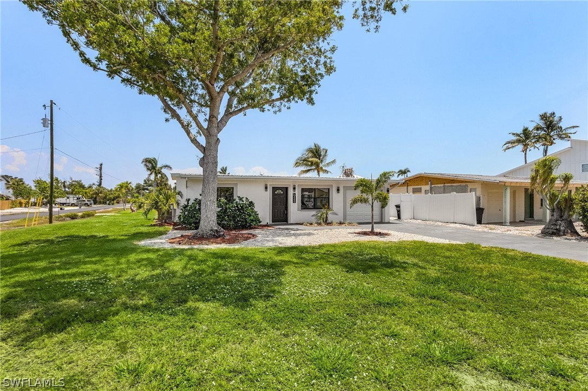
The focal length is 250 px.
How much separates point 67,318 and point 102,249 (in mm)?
4710

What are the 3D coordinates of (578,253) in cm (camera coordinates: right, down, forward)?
(773, 159, 679)

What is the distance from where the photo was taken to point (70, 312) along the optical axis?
3.11 meters

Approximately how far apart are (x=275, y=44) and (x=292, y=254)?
7.80 m

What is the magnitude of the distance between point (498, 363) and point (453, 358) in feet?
1.22

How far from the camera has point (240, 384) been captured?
1.96 metres

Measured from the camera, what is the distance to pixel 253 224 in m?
12.4

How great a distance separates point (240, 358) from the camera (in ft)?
7.44

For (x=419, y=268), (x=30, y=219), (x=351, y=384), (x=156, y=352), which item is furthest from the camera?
(x=30, y=219)

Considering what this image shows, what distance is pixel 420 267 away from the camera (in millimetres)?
5391

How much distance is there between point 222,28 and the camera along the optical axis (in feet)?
24.7

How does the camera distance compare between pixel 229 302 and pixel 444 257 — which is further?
pixel 444 257

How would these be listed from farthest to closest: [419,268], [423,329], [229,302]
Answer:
[419,268] > [229,302] > [423,329]

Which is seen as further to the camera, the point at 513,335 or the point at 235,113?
the point at 235,113

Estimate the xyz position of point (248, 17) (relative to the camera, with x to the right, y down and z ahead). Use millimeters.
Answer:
(-1433, -5645, 7910)

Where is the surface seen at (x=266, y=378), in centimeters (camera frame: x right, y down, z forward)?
(-23, 148, 203)

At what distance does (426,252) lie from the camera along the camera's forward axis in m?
6.87

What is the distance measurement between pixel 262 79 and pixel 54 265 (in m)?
9.81

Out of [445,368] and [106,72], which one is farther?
[106,72]

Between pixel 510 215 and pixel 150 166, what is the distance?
120 ft

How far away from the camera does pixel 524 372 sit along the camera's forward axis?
84.0 inches

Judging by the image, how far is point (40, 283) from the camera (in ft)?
13.7

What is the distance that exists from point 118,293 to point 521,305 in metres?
5.78
